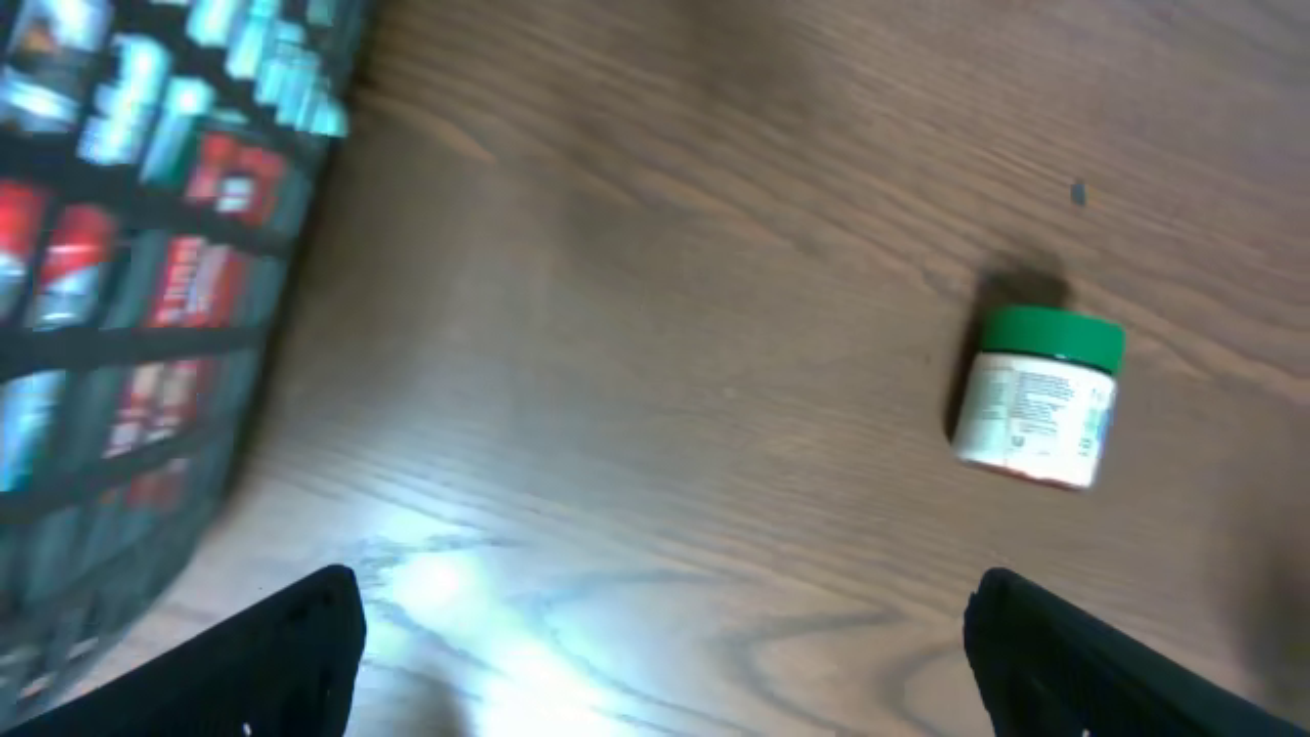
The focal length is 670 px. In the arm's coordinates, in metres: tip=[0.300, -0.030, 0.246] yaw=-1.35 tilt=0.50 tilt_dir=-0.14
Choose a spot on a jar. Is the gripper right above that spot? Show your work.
Jar: pixel (1038, 396)
Spot straight below the gripper: (564, 437)
Gap right in the picture: about 0.224 m
Gap up in the picture: about 0.025 m
Picture right, in the arm's axes = (cos(yaw), sin(yaw)) = (cos(-1.35), sin(-1.35)) = (0.219, -0.976)
Picture up, in the arm's axes = (-sin(yaw), cos(yaw)) = (0.976, 0.219)
Move = gap right * picture right + gap up * picture up = 0.224 * (0.219, -0.976) + 0.025 * (0.976, 0.219) = (0.073, -0.213) m
Goal = tip + move = (0.300, -0.030) + (0.073, -0.213) = (0.373, -0.243) m
Distance to move = sqrt(0.073^2 + (-0.213)^2) = 0.225 m
Lined up (within 0.02 m)? 0.225 >= 0.02, so no
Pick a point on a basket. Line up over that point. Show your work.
Basket: pixel (142, 267)
Spot straight below the gripper: (564, 437)
Gap right in the picture: about -0.113 m
Gap up in the picture: about 0.058 m
Picture right, in the arm's axes = (cos(yaw), sin(yaw)) = (cos(-1.35), sin(-1.35)) = (0.219, -0.976)
Picture up, in the arm's axes = (-sin(yaw), cos(yaw)) = (0.976, 0.219)
Move = gap right * picture right + gap up * picture up = -0.113 * (0.219, -0.976) + 0.058 * (0.976, 0.219) = (0.032, 0.123) m
Goal = tip + move = (0.300, -0.030) + (0.032, 0.123) = (0.332, 0.093) m
Distance to move = sqrt(0.032^2 + 0.123^2) = 0.127 m
Already lined up (within 0.02 m)? 0.127 >= 0.02, so no
